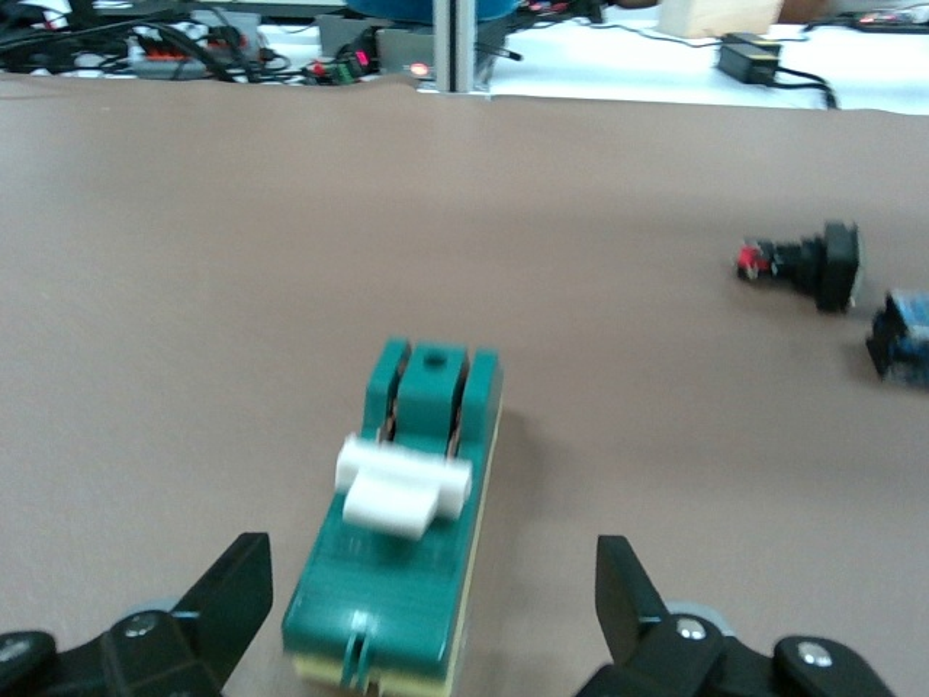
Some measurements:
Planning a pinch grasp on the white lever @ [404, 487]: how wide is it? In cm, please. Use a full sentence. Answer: To fit around the white lever @ [404, 487], the fingers should spread 2.5 centimetres.
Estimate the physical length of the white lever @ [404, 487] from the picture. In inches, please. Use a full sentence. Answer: The longest visible dimension of the white lever @ [404, 487] is 1.5 inches.
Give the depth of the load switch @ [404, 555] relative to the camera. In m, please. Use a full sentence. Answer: In this image, the depth of the load switch @ [404, 555] is roughly 0.158 metres.
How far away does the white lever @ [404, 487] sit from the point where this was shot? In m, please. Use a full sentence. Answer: The white lever @ [404, 487] lies at roughly 0.160 metres from the camera.
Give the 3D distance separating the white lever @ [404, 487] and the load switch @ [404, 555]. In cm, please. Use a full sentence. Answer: The estimated distance from the load switch @ [404, 555] to the white lever @ [404, 487] is 1.9 centimetres.
